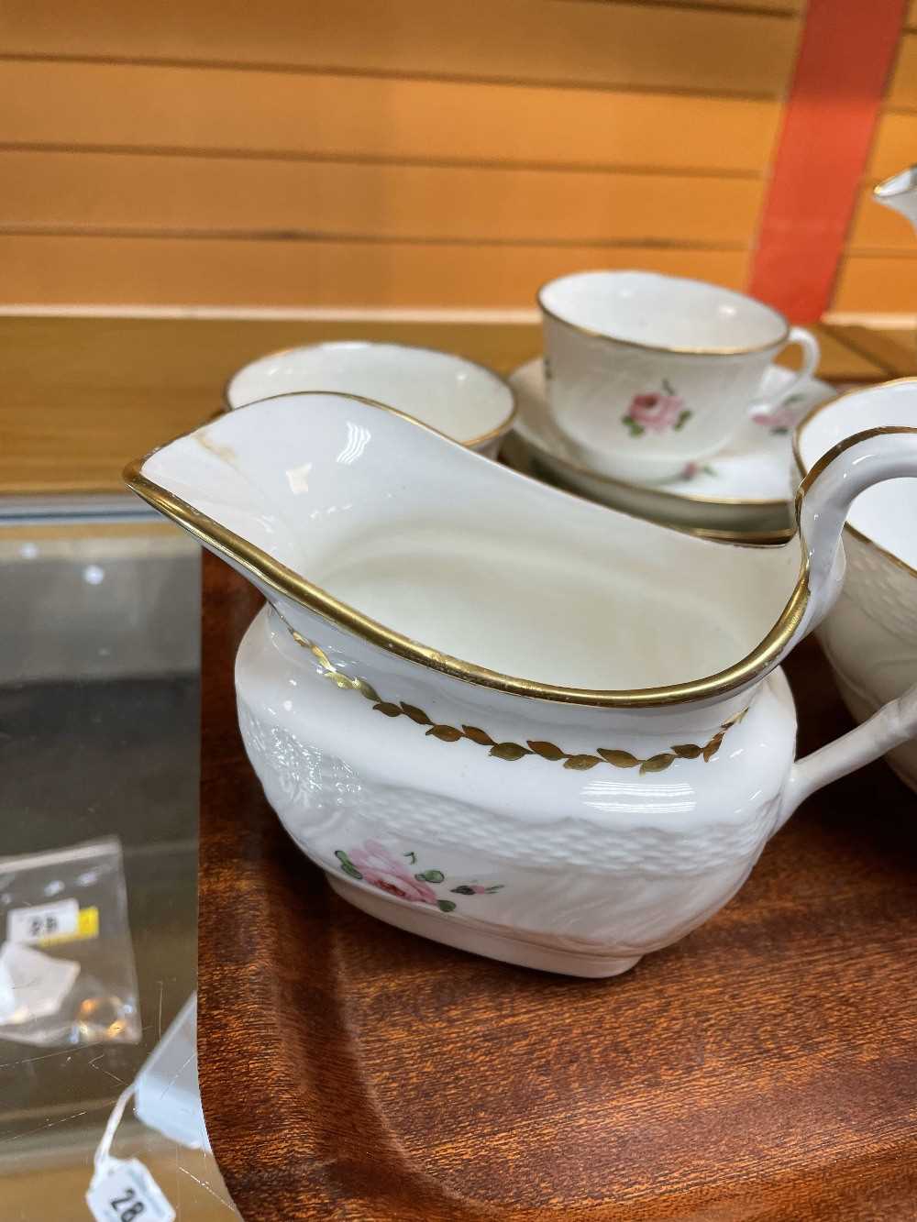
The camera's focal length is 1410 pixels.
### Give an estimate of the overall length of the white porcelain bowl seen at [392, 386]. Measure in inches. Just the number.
3.5

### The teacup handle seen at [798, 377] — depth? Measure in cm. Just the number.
48.7

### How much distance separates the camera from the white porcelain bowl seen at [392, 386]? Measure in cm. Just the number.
46.1

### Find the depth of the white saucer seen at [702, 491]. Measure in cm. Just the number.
45.5

